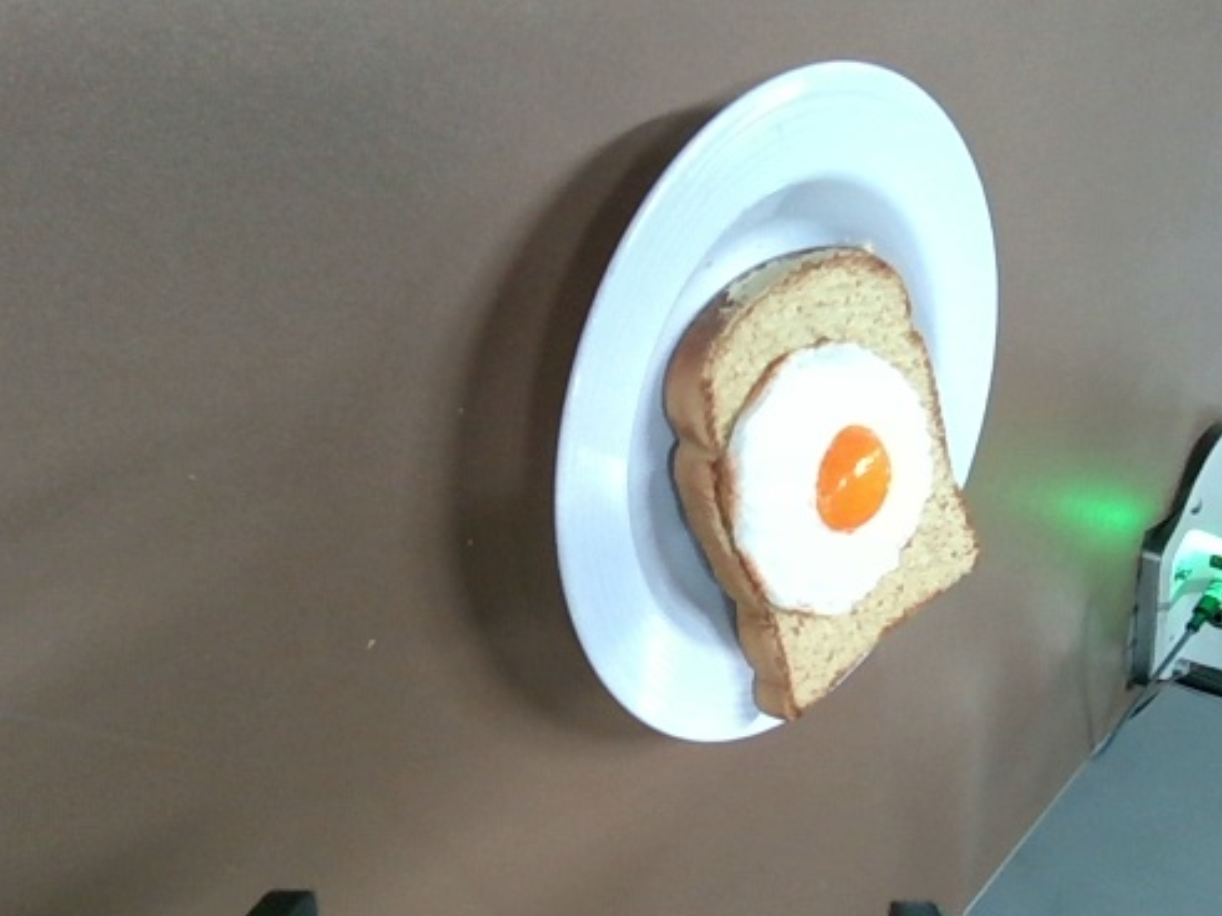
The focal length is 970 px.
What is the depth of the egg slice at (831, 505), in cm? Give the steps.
Physical size ≈ 9.0 cm
Edges: (831, 344), (831, 613)
Apparent size = 613 - 344 = 269 px
Distance from the camera = focal length · physical size / apparent size = 970 · 9.0 / 269 = 32.5 cm
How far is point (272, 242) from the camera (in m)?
0.21
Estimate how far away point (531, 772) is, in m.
0.32
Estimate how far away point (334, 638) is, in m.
0.25
